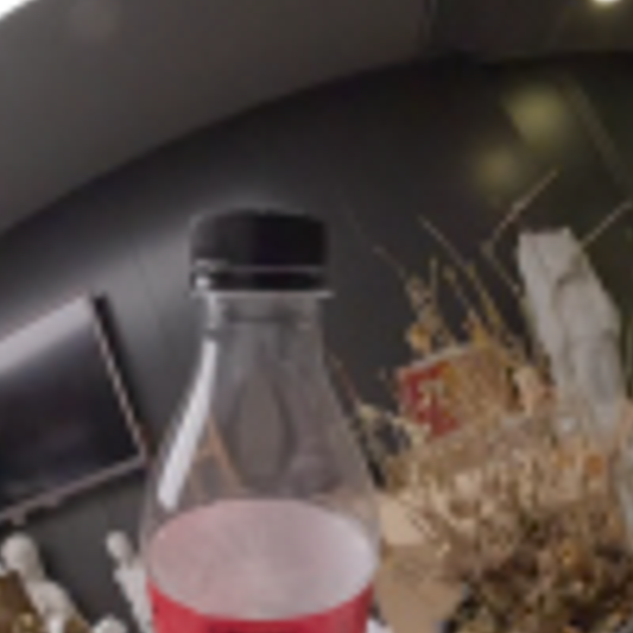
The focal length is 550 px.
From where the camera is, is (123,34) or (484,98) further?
(484,98)

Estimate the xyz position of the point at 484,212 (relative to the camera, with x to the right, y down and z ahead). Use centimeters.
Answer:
(82.3, -55.1, 263.6)

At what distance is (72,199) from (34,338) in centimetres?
79.4

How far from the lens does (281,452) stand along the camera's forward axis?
0.295 ft

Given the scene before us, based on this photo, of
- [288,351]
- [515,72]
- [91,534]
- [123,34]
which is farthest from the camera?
[515,72]

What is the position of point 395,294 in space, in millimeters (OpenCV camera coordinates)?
(366, -113, 2573)

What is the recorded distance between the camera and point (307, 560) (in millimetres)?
85

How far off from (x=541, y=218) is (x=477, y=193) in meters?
0.42

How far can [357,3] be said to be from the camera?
7.037 feet

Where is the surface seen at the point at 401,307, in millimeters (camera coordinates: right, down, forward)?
(395, -55, 2562)

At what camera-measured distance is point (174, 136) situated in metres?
2.78

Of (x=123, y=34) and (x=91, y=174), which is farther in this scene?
(x=91, y=174)

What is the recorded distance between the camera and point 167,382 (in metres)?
2.54

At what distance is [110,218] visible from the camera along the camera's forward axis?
8.943 feet

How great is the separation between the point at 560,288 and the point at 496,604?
71.68 inches

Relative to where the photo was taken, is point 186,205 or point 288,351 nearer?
point 288,351

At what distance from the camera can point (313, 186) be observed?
2.69 metres

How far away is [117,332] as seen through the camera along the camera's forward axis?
2602 millimetres

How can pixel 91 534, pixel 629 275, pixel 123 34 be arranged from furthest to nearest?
pixel 629 275 > pixel 91 534 > pixel 123 34

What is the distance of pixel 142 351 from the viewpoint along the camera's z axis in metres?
2.58

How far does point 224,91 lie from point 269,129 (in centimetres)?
32.2

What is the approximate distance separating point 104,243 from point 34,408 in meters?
0.91

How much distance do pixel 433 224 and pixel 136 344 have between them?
1.54 metres
